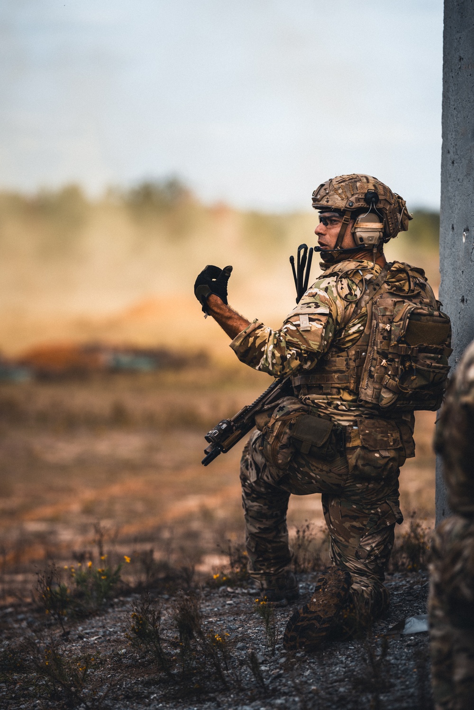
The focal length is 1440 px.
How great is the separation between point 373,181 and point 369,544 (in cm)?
190

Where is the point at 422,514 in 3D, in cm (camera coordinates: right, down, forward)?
(236, 203, 1825)

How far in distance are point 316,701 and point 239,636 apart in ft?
6.71

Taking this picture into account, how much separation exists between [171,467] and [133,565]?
15.5 meters

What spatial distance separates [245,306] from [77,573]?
96.9 feet

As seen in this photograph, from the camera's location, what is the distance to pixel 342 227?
7.48 meters

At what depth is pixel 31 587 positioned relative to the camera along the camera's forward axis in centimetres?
1334

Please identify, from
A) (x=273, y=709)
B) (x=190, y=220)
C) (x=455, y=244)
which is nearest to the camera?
(x=273, y=709)

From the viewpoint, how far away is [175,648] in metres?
7.76

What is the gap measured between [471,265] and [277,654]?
2502 millimetres

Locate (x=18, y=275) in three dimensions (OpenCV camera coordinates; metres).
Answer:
(-6.39, -2.32, 41.97)

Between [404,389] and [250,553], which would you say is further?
[250,553]

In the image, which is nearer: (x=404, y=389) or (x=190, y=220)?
(x=404, y=389)

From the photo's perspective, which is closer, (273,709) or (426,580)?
(273,709)

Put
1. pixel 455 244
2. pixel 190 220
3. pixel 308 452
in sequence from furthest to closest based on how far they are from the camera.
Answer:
1. pixel 190 220
2. pixel 455 244
3. pixel 308 452

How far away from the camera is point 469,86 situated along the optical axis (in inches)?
320

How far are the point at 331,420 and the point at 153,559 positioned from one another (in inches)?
200

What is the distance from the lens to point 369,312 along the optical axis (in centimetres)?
707

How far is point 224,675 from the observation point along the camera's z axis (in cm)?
686

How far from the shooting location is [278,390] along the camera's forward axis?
26.3 feet

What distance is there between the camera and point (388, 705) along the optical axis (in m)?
5.50

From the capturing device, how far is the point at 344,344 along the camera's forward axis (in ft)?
23.5

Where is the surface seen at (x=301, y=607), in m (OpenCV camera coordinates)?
(0.31, 1.23, 6.95)
